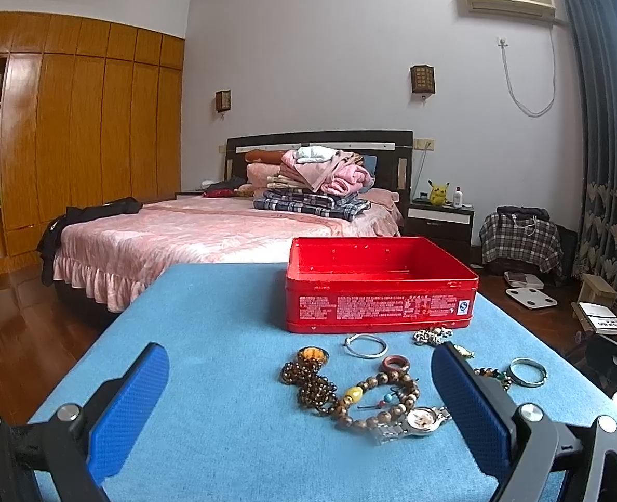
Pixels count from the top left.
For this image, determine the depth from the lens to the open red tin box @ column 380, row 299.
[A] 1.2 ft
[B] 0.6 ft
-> [A]
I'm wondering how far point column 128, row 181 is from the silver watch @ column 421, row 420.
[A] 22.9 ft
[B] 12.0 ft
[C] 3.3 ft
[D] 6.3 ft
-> [B]
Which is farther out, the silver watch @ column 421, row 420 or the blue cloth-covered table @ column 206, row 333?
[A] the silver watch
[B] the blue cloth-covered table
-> [B]
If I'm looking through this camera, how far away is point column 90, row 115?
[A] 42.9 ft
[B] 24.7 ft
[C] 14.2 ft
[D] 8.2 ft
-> [D]
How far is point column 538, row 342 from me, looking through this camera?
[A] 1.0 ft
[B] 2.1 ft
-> [A]
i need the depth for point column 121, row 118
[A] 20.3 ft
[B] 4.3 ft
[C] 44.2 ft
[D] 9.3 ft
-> [D]
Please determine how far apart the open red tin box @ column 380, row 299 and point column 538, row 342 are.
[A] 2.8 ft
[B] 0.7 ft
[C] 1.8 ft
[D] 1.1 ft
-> [B]
